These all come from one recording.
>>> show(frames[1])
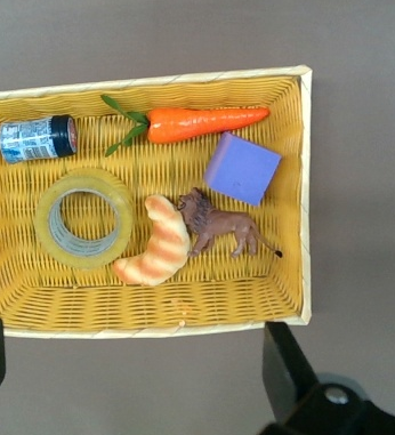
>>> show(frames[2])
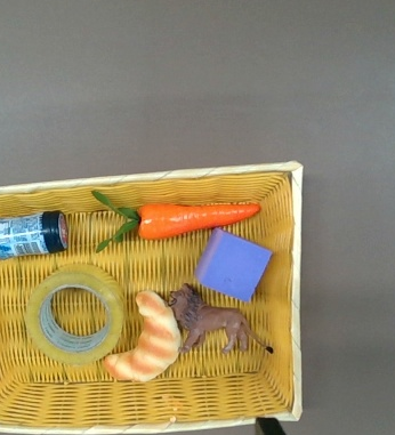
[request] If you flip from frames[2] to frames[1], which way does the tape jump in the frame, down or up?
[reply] up
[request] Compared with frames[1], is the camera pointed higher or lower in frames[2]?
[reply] higher
